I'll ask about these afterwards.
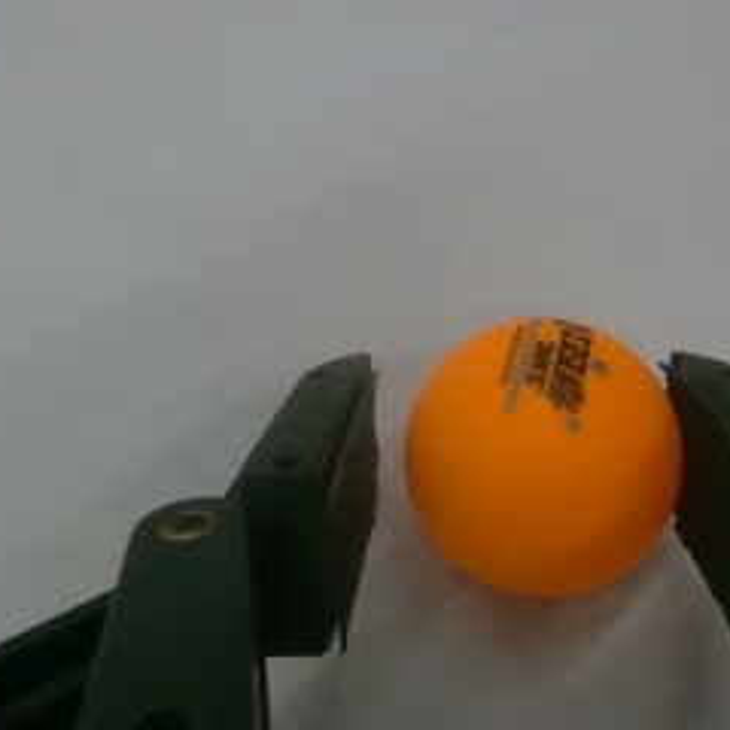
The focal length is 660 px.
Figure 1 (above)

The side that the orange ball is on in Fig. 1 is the right.
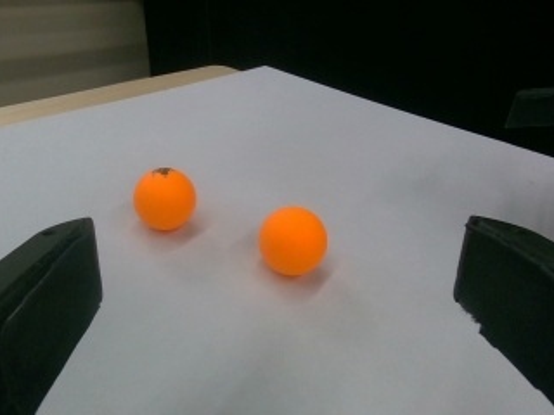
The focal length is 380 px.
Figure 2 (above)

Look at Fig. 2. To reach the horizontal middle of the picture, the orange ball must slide right.
